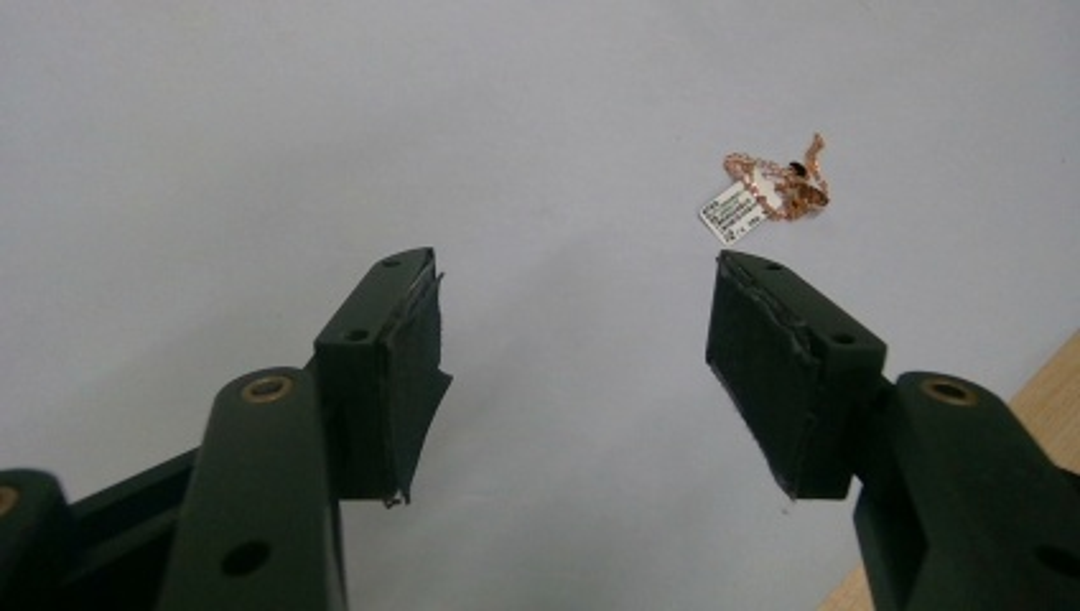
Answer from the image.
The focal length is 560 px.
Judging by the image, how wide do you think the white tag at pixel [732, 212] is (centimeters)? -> 1.4 cm
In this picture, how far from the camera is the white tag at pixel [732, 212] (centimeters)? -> 18.4 cm
